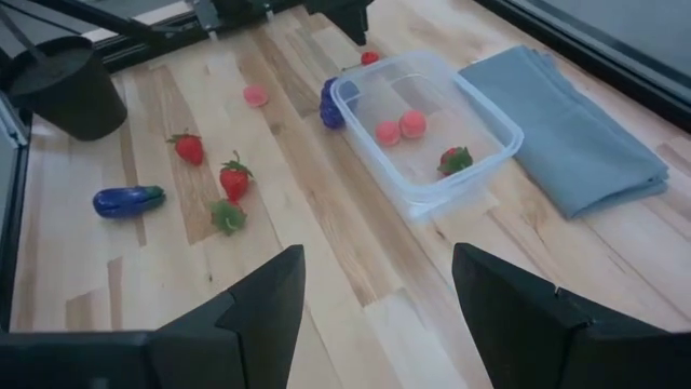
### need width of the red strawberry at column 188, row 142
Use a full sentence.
The red strawberry at column 188, row 142 measures 4.1 centimeters across.

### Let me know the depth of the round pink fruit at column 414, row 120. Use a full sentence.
Along the camera's viewing axis, the round pink fruit at column 414, row 120 is 40.7 centimeters out.

